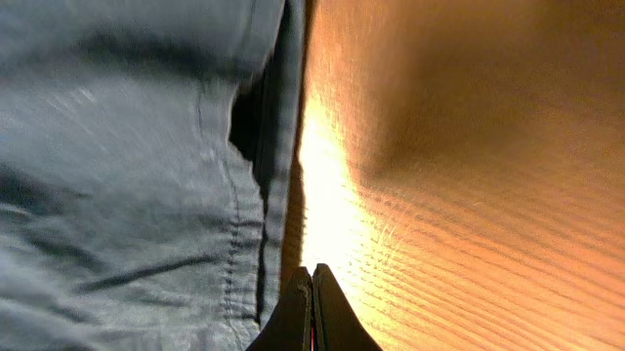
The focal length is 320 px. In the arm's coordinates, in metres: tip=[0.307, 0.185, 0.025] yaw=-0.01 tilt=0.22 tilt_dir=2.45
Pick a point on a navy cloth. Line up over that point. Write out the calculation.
Navy cloth: at (142, 210)
Where the gripper would land: (325, 232)
Offset right in the picture ≈ -0.086 m
Offset up in the picture ≈ 0.002 m
Picture right, in the arm's axes = (cos(yaw), sin(yaw)) = (cos(-0.01), sin(-0.01)) = (1.000, -0.010)
Picture up, in the arm's axes = (-sin(yaw), cos(yaw)) = (0.010, 1.000)
Move = offset right × picture right + offset up × picture up = -0.086 × (1.000, -0.010) + 0.002 × (0.010, 1.000) = (-0.086, 0.003) m
New position = tip + move = (0.307, 0.185) + (-0.086, 0.003) = (0.221, 0.188) m
Length of the move = √((-0.086)² + 0.003²) = 0.086 m
Lined up to begin with (within 0.02 m)? 0.086 ≥ 0.02, so no
